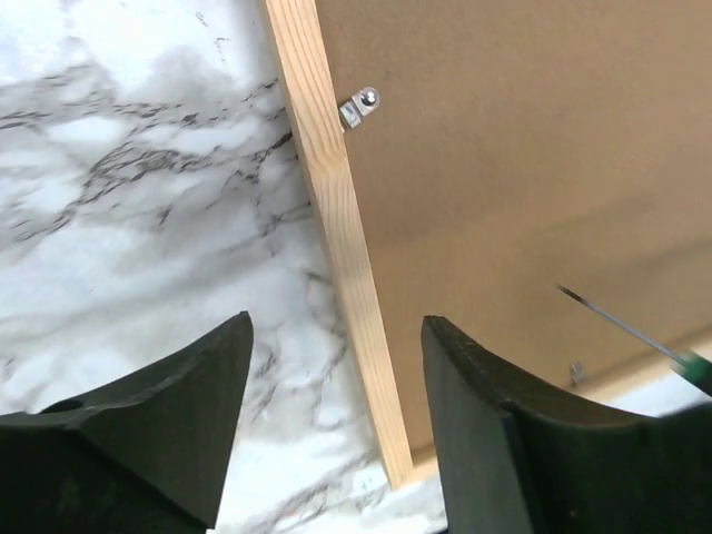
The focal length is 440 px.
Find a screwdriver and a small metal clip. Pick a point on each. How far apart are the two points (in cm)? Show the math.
Screwdriver: pixel (693, 367), depth ~ 15.3 cm
Small metal clip: pixel (362, 105), depth ~ 15.2 cm
Gap in the image plane ~ 15.0 cm
Depth gap = 15.3 - 15.2 = 0.1 cm
Distance = sqrt(gap in the image plane**2 + depth gap**2) = sqrt(15.0**2 + 0.1**2) = 15.0 cm
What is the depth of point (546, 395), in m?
0.080
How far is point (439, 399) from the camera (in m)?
0.120
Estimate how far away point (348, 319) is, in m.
0.182
